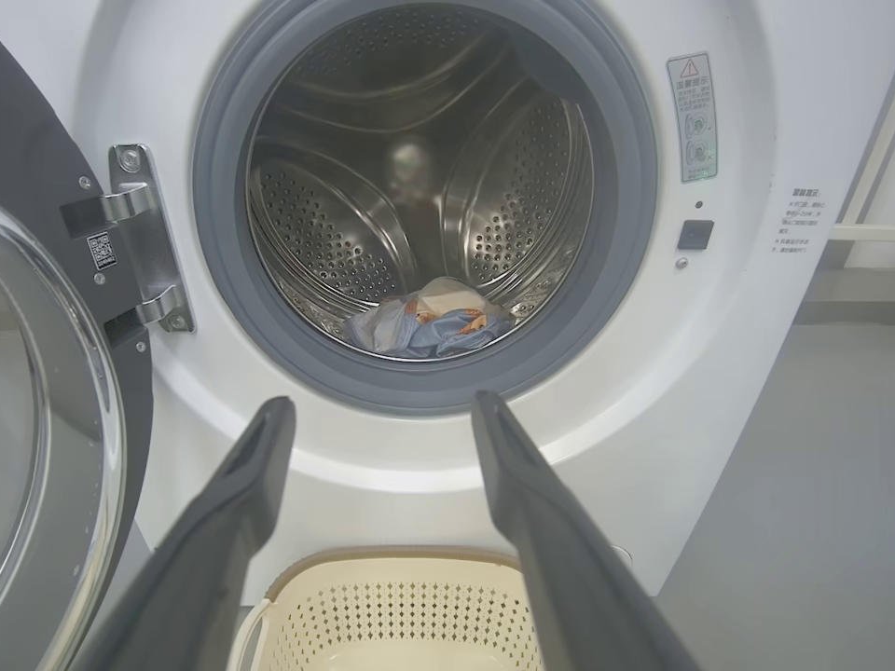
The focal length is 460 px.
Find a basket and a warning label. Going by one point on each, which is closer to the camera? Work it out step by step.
Basket: at (419, 609), depth ≈ 48.4 cm
Warning label: at (692, 87), depth ≈ 28.3 cm
Compare the depths: 28.3 < 48.4
Closer: warning label
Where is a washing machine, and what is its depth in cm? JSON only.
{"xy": [129, 184], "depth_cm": 30.5}
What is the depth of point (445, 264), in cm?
69.3
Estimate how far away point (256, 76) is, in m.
0.280
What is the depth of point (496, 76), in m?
0.569
